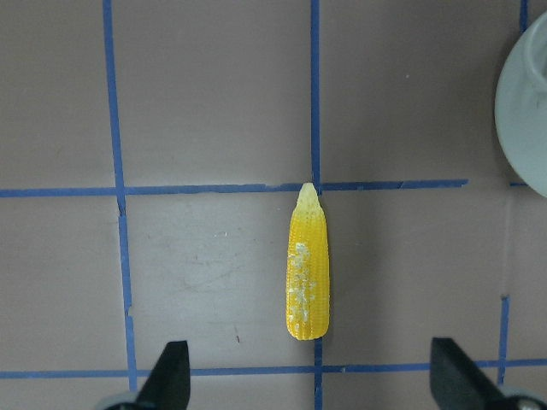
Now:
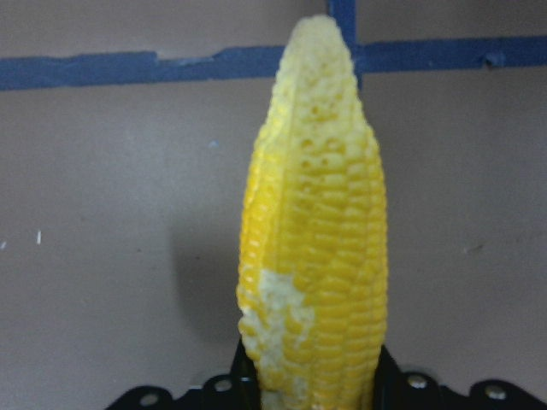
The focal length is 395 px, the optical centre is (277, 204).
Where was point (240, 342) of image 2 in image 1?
on the gripper
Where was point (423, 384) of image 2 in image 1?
on the gripper
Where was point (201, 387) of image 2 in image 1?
on the gripper
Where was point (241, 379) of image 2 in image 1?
on the gripper
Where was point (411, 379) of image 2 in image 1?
on the gripper
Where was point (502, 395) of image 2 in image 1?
on the gripper
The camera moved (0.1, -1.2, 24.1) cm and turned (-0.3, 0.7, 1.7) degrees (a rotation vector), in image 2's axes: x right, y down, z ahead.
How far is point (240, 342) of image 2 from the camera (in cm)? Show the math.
Same point in image 1: it moves with the camera, so can't triangulate
Estimated depth ~ 14.0 cm
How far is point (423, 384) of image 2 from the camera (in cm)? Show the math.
Same point in image 1: it moves with the camera, so can't triangulate
Estimated depth ~ 11.0 cm
